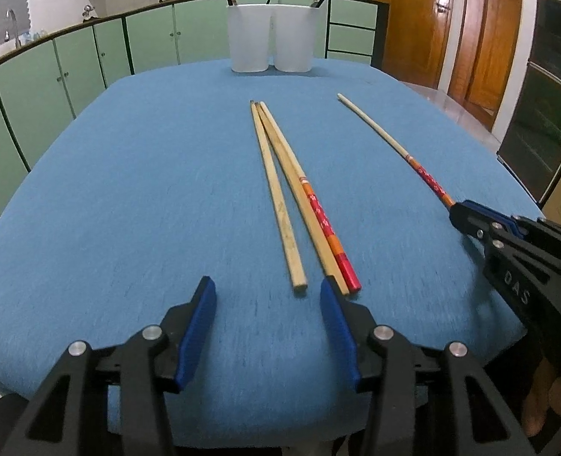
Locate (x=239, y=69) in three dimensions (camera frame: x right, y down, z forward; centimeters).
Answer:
(-6.7, -26.9, 38.7)

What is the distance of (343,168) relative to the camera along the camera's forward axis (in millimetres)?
198

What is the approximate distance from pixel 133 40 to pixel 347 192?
2.415 m

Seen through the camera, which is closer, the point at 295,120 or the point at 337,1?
the point at 295,120

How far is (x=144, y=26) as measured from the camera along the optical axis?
1.458 meters

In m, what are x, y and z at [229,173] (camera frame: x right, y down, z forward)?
(-0.037, -0.040, 0.189)

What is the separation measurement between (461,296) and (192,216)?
17.1 centimetres

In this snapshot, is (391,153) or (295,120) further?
(295,120)

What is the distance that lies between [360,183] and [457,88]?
307.8cm

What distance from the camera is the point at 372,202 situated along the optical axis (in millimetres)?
172

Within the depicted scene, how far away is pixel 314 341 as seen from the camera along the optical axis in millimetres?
110

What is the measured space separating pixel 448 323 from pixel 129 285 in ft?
0.565

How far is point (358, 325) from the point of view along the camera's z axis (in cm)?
8.4

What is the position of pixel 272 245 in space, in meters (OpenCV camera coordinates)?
(-0.005, 0.010, 0.146)

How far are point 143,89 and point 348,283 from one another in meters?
0.428

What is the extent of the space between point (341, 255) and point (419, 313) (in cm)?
5.4

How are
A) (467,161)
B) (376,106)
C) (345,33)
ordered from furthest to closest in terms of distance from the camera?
1. (345,33)
2. (376,106)
3. (467,161)

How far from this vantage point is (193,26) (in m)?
1.523

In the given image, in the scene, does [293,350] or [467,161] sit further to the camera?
[467,161]

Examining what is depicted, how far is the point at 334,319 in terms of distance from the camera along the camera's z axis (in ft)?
0.311

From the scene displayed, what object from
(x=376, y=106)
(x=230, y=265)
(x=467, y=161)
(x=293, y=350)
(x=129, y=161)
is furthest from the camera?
(x=376, y=106)

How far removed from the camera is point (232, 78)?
35.8cm

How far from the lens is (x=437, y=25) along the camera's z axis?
172.7 cm
